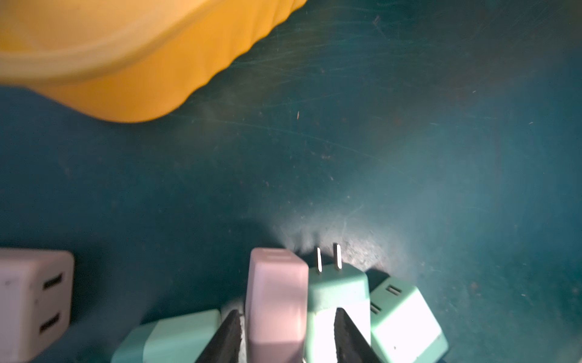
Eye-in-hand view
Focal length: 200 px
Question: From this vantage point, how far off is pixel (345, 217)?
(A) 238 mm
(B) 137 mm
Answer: B

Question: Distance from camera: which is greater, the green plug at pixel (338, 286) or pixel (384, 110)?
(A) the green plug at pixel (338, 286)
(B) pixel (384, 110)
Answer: B

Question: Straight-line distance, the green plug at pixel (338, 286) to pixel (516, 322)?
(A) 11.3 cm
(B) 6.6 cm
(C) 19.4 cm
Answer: C

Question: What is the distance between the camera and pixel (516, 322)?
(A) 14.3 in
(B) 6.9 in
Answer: B

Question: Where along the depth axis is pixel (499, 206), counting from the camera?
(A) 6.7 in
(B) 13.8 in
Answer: A

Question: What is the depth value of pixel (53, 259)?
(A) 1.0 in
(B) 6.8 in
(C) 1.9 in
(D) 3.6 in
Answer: D

